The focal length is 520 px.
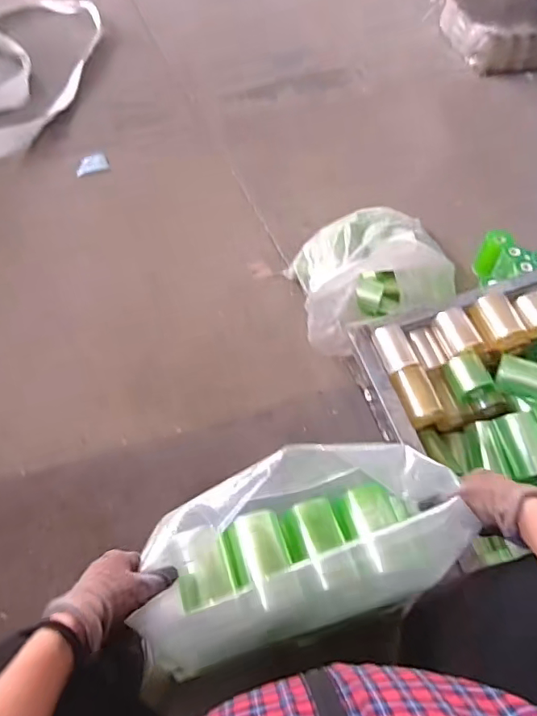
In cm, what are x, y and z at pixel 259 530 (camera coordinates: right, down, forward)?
(-1.1, 20.2, 60.7)

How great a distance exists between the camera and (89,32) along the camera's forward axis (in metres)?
2.25

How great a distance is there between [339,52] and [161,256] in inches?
59.80

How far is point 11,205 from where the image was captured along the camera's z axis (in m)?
1.56

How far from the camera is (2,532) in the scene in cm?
97.5

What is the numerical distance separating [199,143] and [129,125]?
256 millimetres

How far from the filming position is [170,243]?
1.48 metres

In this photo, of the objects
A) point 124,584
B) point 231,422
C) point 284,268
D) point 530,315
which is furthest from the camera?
point 284,268

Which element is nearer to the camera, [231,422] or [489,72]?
[231,422]

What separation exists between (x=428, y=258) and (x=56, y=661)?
1004mm

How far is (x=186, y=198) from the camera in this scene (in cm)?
157.4

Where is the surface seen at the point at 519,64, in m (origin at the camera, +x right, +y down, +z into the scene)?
(0.974, -1.137, 2.019)

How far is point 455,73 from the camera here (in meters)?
1.96

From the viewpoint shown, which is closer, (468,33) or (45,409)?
(45,409)

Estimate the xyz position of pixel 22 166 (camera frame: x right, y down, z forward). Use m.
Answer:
(-0.779, -0.605, 1.645)

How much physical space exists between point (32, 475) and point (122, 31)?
2126 mm

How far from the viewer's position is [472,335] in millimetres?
946

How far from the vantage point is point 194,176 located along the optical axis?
1623 mm

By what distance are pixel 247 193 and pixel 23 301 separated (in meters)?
0.70

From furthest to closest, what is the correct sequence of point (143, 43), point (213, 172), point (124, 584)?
point (143, 43), point (213, 172), point (124, 584)

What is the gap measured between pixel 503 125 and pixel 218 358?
4.891 feet

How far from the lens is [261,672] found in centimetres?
82.9

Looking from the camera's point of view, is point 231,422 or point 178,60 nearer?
point 231,422
